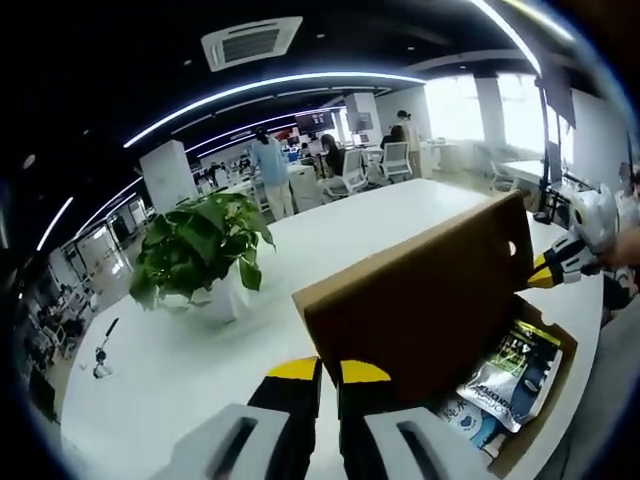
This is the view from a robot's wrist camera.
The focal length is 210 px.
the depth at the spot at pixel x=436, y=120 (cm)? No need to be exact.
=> The spot at pixel x=436, y=120 sits about 386cm away.
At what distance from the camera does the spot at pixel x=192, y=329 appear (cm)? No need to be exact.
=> Around 46cm.
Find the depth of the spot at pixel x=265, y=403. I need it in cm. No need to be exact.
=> Somewhere near 6cm.
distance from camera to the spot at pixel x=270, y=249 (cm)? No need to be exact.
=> Roughly 74cm.
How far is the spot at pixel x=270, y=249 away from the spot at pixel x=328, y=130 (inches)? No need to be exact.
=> It's about 113in.
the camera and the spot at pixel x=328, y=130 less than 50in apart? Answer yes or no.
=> no
